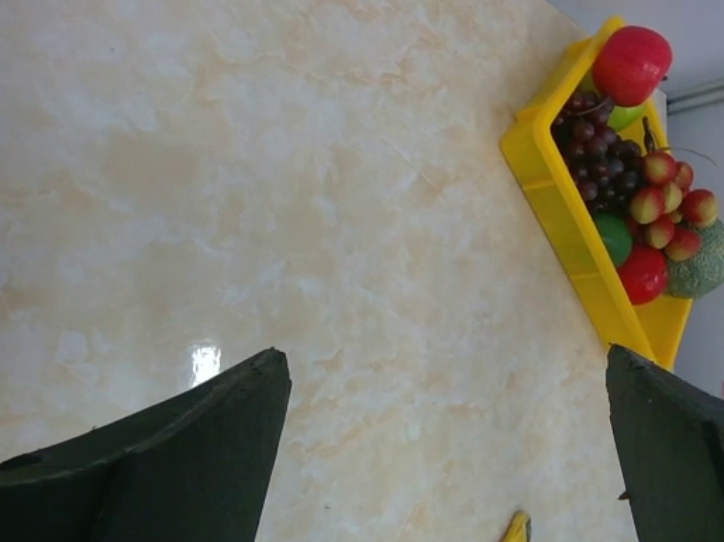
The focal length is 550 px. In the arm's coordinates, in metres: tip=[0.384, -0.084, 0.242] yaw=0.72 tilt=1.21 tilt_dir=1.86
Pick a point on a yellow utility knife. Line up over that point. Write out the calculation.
Yellow utility knife: pixel (516, 539)
Where the gripper would land: (149, 366)
Offset right in the picture ≈ 0.339 m
Offset up in the picture ≈ -0.161 m
Picture right, in the arm's axes = (cos(yaw), sin(yaw)) = (cos(0.72), sin(0.72)) = (0.752, 0.659)
Picture up, in the arm's axes = (-sin(yaw), cos(yaw)) = (-0.659, 0.752)
Move = offset right × picture right + offset up × picture up = 0.339 × (0.752, 0.659) + (-0.161) × (-0.659, 0.752) = (0.361, 0.102) m
Target = tip + move = (0.384, -0.084) + (0.361, 0.102) = (0.745, 0.018) m
Length of the move = √(0.361² + 0.102²) = 0.375 m
Already lined up (within 0.02 m)? 0.375 ≥ 0.02, so no
